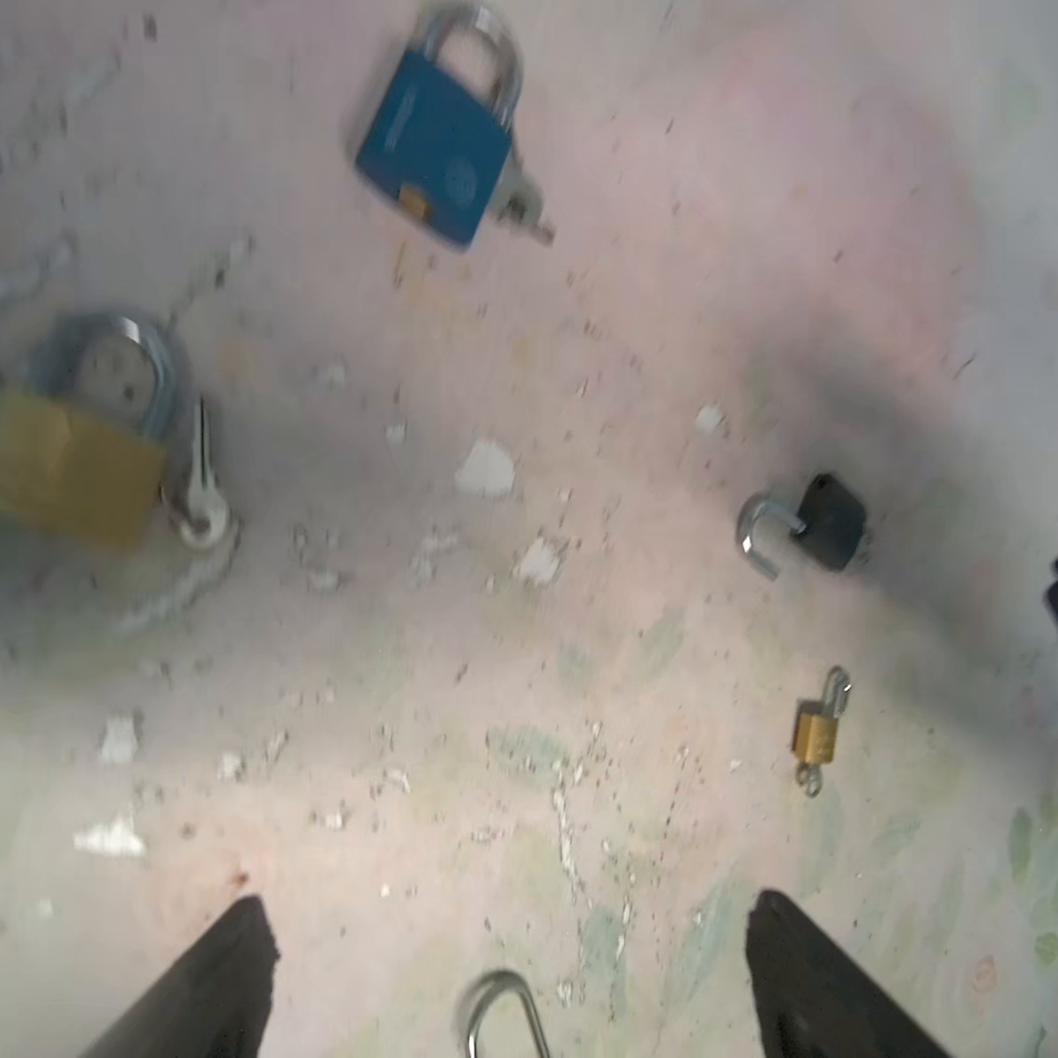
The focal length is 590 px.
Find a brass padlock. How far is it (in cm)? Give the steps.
Pixel: (64, 472)
Opposite edges: (48, 531), (121, 313)
Size in the image = √((121 - 48)² + (531 - 313)²) = 230 px
Actual size ≈ 5.4 cm
Depth = focal length × actual size / size in the image = 590 × 5.4 / 230 = 13.9 cm
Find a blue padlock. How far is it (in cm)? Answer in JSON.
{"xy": [441, 160], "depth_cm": 17.0}
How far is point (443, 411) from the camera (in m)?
0.189
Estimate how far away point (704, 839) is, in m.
0.251
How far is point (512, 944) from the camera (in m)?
0.211
